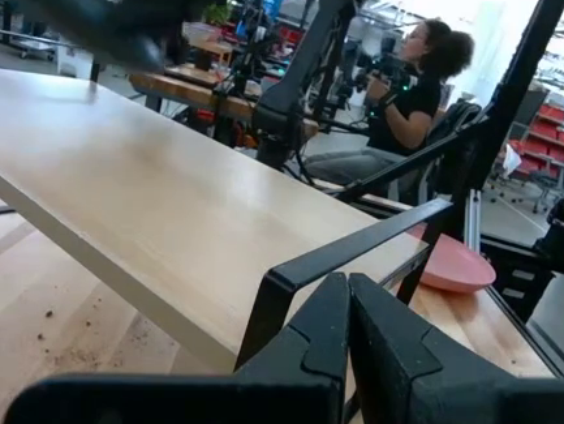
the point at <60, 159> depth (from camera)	25.8 centimeters
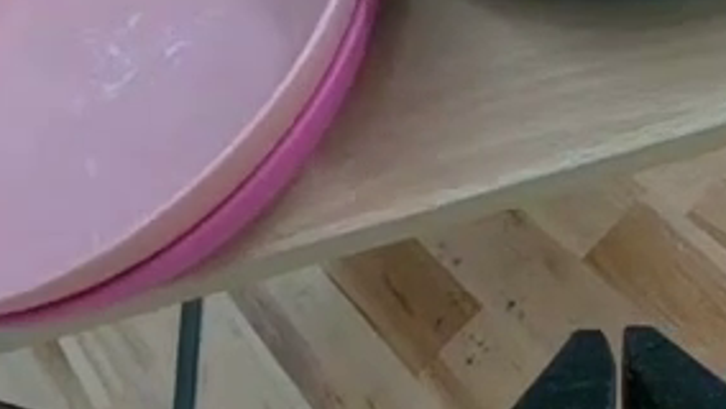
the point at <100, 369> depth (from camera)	46.8 centimeters
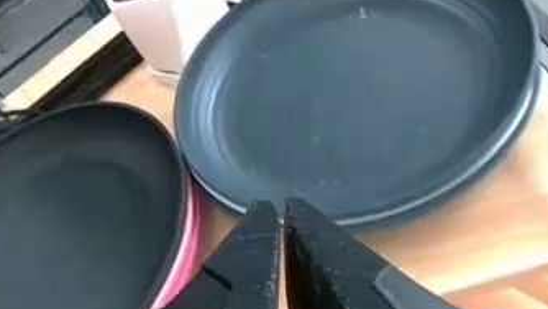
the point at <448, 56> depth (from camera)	29.5 centimeters
